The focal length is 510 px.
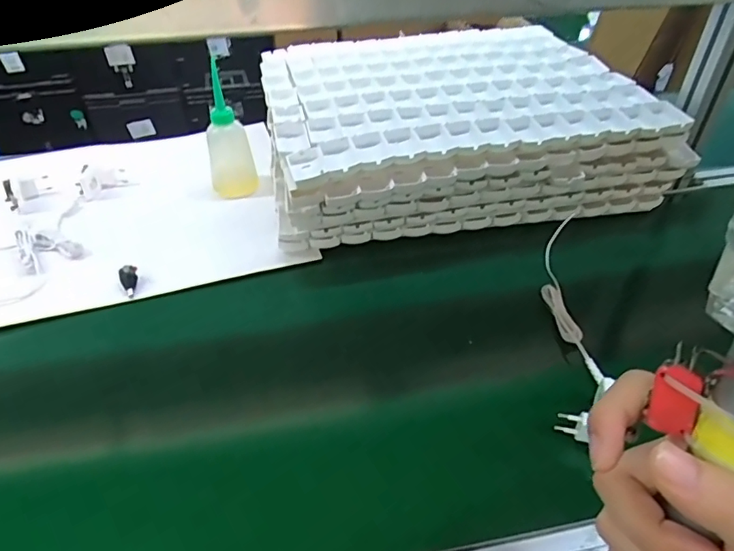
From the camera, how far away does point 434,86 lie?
756 millimetres

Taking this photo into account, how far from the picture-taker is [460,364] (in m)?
0.748

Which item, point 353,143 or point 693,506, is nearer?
point 693,506

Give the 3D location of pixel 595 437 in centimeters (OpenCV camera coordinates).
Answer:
(9.5, 6.7, 21.3)

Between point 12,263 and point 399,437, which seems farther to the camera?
point 399,437

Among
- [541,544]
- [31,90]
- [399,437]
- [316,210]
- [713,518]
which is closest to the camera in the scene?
[713,518]

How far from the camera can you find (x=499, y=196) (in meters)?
0.653

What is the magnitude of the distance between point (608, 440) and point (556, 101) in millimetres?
621

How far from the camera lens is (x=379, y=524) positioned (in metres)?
0.851

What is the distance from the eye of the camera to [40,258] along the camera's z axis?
0.633 metres

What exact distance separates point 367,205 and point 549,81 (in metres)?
0.374

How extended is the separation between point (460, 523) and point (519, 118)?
61.6cm

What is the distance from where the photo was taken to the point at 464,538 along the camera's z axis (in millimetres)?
811

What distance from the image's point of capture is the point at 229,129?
721mm

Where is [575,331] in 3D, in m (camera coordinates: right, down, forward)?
(0.214, 0.058, 0.525)

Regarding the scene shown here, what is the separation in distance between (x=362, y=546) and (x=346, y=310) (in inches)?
16.08

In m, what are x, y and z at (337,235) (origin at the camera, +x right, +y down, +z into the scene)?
(-0.037, -0.050, 0.640)

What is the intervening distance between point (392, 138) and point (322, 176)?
0.113 m

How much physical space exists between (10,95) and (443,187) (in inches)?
99.86

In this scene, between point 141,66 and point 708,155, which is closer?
point 708,155

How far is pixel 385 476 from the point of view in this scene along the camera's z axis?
852 millimetres

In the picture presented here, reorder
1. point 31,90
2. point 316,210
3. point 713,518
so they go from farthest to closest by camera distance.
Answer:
point 31,90, point 316,210, point 713,518

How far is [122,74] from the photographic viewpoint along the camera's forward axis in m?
2.393
